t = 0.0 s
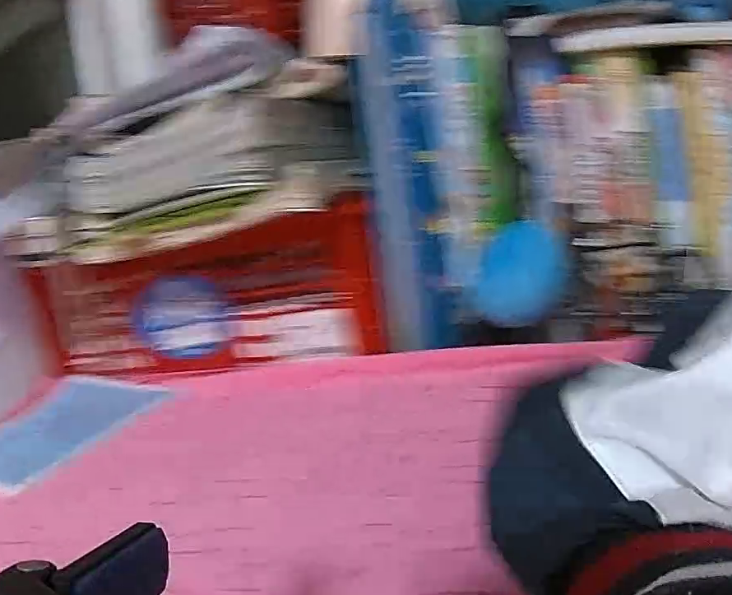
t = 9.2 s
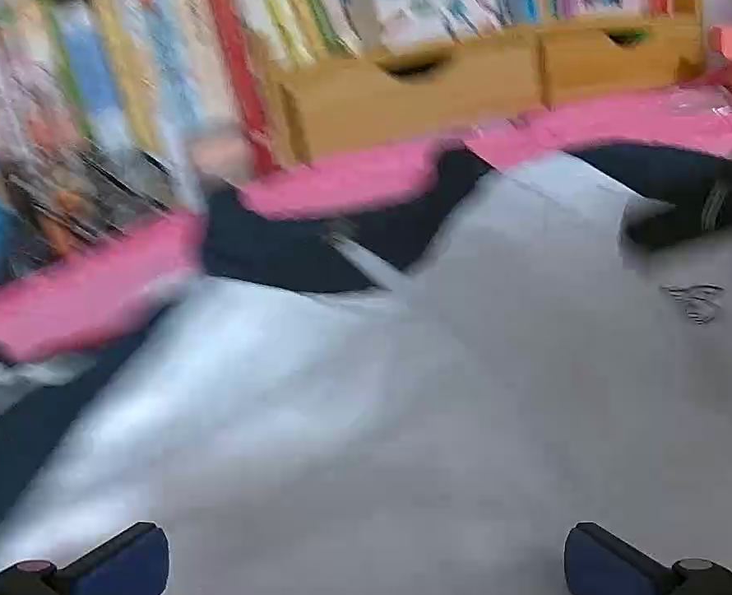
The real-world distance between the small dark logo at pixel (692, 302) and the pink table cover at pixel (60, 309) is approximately 0.363m.
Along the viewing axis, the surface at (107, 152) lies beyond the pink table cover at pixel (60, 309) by 0.088m.
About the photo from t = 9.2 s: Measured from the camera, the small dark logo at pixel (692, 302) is 0.242m away.
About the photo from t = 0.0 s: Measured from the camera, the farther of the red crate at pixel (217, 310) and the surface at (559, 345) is the red crate at pixel (217, 310).
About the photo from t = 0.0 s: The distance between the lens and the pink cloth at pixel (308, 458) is 0.345m.
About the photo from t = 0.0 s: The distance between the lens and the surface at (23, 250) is 0.544m.
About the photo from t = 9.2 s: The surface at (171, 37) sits 0.445m from the camera.
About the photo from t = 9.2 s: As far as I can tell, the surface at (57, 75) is 0.418m from the camera.
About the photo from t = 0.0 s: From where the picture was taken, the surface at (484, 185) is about 0.455m away.
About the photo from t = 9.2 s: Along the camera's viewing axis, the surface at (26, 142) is 0.419m out.
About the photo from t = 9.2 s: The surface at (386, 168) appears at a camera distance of 0.455m.
